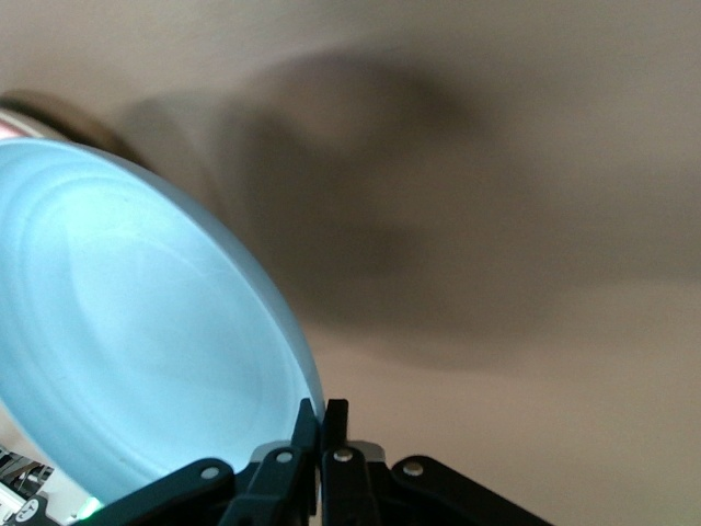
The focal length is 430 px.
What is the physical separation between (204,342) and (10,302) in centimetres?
10.0

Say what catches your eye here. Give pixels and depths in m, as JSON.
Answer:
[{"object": "light blue plate", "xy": [142, 339], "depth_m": 0.197}]

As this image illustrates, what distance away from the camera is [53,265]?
0.189 meters

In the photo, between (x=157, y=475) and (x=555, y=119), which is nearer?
(x=555, y=119)

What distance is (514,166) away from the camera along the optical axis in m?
0.186

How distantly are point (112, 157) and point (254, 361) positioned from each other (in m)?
0.092

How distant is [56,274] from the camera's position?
19.2 centimetres

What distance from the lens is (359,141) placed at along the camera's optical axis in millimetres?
205

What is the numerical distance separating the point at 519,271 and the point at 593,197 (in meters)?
0.051

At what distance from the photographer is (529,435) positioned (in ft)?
0.960

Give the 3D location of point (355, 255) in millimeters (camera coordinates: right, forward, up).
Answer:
(1, 251, 5)

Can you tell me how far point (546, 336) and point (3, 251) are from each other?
0.888 feet

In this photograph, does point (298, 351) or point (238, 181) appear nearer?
point (298, 351)

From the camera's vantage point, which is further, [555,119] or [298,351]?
[555,119]

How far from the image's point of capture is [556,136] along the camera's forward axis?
0.172 metres

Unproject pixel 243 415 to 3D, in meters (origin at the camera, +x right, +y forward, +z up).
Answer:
(-0.050, 0.193, -0.069)

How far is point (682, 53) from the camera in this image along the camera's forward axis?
14.2 cm

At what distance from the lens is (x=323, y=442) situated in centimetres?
12.8
